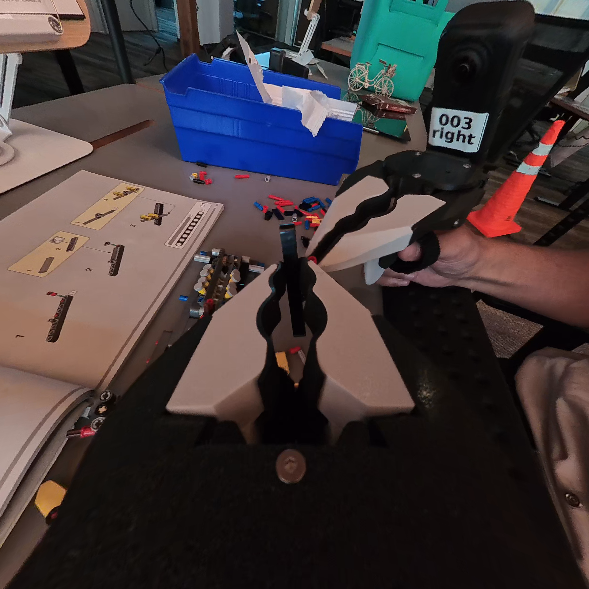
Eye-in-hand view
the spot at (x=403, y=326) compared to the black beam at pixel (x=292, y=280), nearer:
the black beam at pixel (x=292, y=280)
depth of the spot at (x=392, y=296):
27.6 cm
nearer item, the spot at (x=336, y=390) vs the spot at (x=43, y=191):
the spot at (x=336, y=390)
